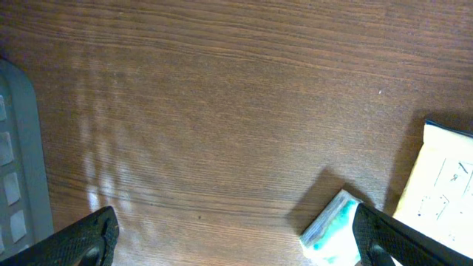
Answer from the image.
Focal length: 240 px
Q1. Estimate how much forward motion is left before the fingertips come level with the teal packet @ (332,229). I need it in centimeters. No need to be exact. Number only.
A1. 10

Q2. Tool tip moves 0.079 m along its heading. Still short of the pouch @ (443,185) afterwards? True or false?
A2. True

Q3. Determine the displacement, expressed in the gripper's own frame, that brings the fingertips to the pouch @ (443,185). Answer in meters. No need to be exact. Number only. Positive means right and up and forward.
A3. [+0.21, -0.08, +0.13]

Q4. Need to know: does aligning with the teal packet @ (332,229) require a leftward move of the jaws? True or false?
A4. False

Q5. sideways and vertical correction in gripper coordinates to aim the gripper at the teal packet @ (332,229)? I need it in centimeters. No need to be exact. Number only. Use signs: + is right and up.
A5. [+10, -12]

